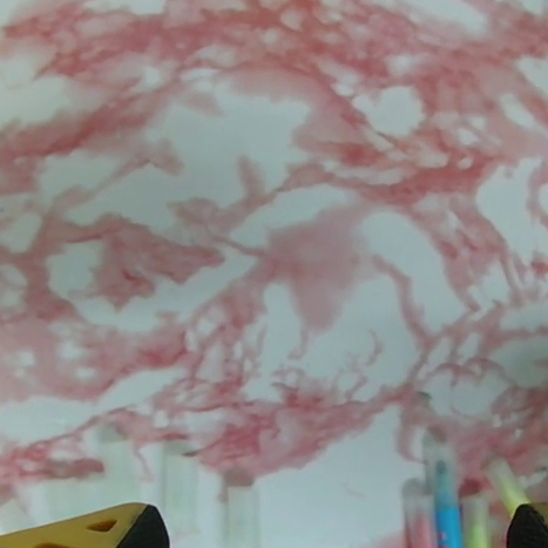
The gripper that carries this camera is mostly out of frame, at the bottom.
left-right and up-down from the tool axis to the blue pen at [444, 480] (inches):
right by 2, then down by 5
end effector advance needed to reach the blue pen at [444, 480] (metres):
0.12
